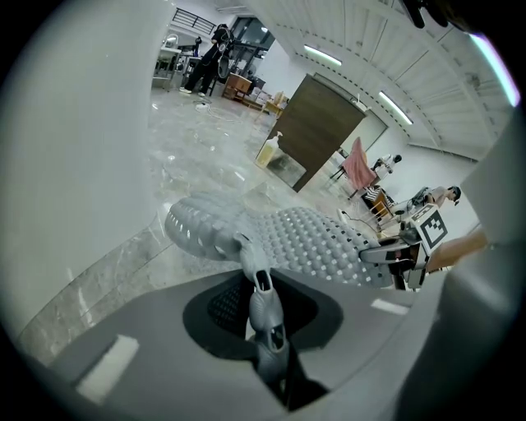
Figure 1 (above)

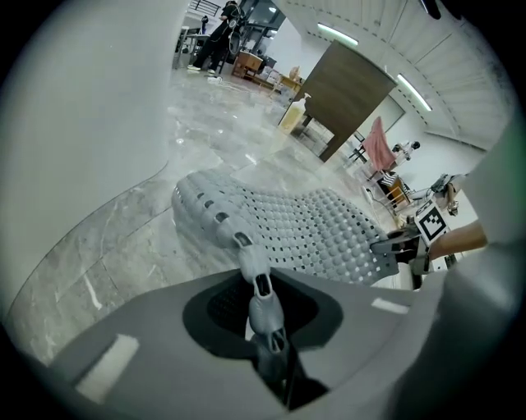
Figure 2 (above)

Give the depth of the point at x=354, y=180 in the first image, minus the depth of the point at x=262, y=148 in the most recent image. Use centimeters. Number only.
124.1
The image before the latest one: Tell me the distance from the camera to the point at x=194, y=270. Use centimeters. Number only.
35.4
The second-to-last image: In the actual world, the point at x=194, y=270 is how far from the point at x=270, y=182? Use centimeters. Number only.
73.9
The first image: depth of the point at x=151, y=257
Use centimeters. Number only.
30.5
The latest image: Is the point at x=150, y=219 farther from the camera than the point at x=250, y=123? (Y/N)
N
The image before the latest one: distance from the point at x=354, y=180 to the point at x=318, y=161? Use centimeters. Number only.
154.6
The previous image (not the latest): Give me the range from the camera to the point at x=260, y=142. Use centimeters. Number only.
139.5
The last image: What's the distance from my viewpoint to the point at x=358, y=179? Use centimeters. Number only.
123.9
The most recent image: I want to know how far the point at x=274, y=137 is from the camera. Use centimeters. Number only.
67.1
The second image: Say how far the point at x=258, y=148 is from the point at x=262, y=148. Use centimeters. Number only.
2.2
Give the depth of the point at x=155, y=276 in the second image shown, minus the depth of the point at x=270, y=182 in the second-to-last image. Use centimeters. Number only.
-74.0
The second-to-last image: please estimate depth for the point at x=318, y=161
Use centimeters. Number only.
81.1
